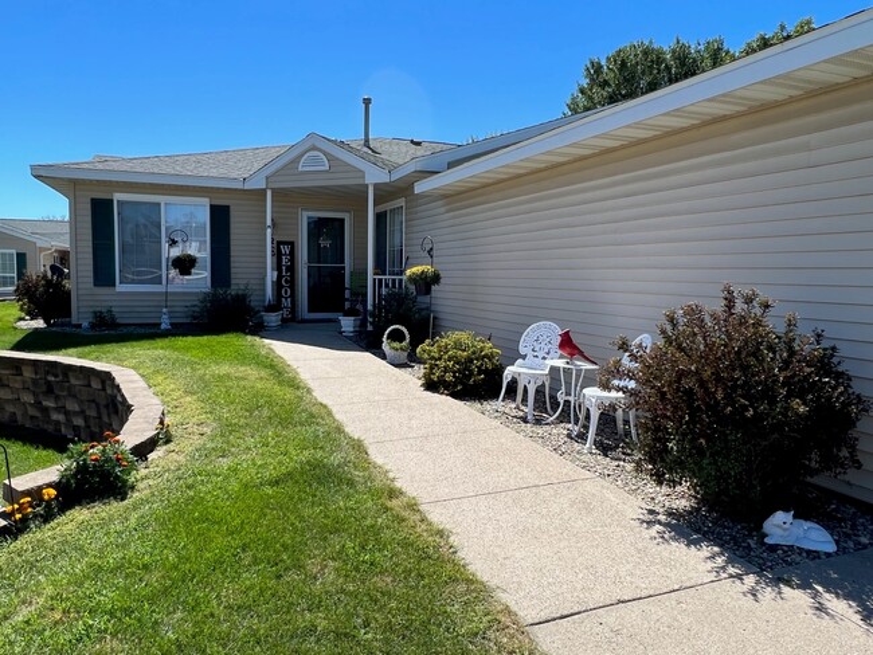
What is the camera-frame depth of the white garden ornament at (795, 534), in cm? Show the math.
Opposite edges: (761, 530), (835, 542)
Physical size across the line of sight ≈ 39.6 cm
Apparent size = √((835 - 761)² + (542 - 530)²) = 75 px
Focal length ≈ 580 px
Distance from the camera = focal length · physical size / apparent size = 580 · 39.6 / 75 = 306.2 cm
